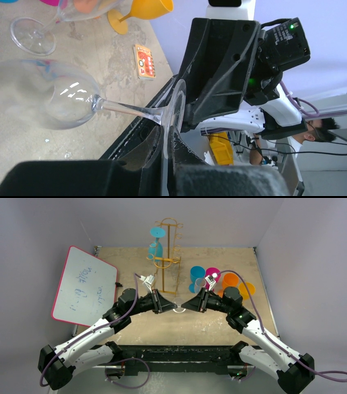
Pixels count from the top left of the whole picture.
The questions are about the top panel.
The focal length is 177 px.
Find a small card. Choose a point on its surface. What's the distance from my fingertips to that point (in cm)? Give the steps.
Where the fingertips would meet: pixel (166, 129), depth ≈ 14.8 cm
Small card: pixel (143, 61), depth ≈ 57.2 cm
Forward = object depth - fingertip depth = 57.2 - 14.8 = 42.4 cm
Right of the fingertips ≈ -9.6 cm
Down from the fingertips ≈ -15.0 cm
Straight-line distance = sqrt(forward^2 + right^2 + down^2) = sqrt(42.4^2 + (-9.6)^2 + (-15.0)^2) = 46.0 cm
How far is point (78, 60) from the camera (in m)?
0.376
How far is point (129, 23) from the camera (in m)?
0.558
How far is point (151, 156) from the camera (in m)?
0.082
